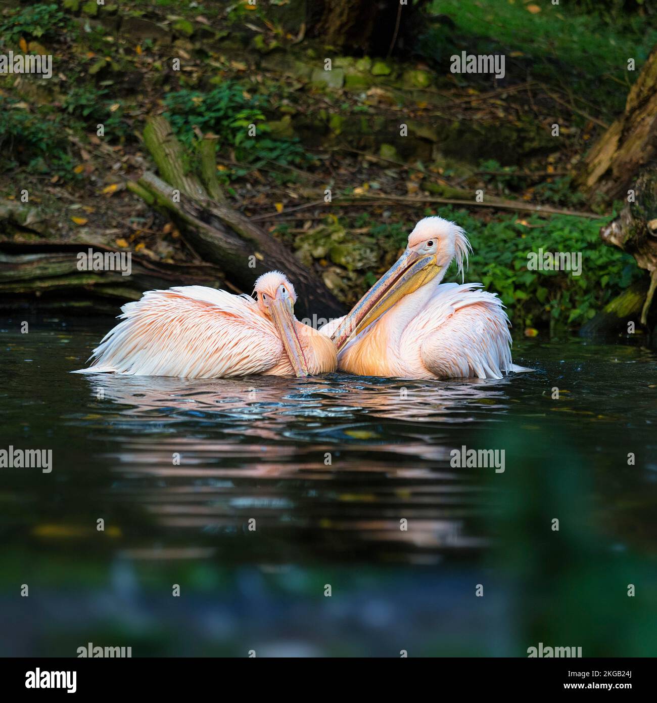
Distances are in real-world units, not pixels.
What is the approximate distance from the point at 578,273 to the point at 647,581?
7819 millimetres

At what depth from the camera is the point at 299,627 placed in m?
2.69

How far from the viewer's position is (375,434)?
15.3 ft

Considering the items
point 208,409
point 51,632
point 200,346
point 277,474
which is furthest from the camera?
point 200,346

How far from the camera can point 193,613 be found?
274 centimetres

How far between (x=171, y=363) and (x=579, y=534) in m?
3.83

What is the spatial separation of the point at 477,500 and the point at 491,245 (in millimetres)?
7735

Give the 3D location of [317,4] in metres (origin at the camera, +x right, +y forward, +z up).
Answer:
(-0.17, 14.53, 5.32)

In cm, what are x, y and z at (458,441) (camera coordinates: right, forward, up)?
(62, 455, -43)

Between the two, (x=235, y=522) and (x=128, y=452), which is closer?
(x=235, y=522)

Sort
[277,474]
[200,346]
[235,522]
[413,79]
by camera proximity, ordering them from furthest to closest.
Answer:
[413,79] > [200,346] > [277,474] > [235,522]

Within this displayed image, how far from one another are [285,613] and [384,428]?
2.14 metres

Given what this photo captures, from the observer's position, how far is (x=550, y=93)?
589 inches

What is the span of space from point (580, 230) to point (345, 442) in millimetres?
7241

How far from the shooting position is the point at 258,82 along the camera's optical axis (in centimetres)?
1412

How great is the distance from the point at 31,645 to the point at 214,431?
2147mm

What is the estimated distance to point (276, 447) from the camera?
4355 mm

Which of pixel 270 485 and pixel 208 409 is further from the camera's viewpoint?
pixel 208 409

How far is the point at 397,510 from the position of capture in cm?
344

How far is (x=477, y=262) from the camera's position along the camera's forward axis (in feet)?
35.2

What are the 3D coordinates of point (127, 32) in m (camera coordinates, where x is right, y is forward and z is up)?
(-3.09, 14.50, 4.88)

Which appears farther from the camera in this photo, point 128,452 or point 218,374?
point 218,374

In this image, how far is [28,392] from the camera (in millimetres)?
5719
